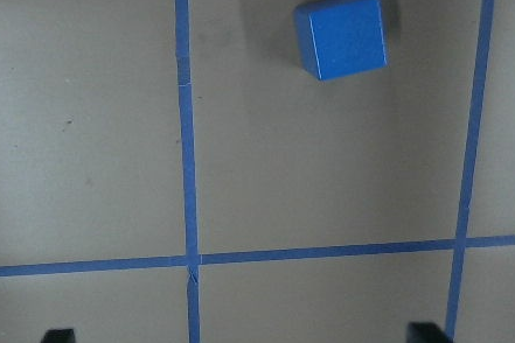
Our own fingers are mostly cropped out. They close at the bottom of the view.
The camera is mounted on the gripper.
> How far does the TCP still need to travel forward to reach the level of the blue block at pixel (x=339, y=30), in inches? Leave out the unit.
8.9
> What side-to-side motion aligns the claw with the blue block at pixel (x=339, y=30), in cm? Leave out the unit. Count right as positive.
8.4
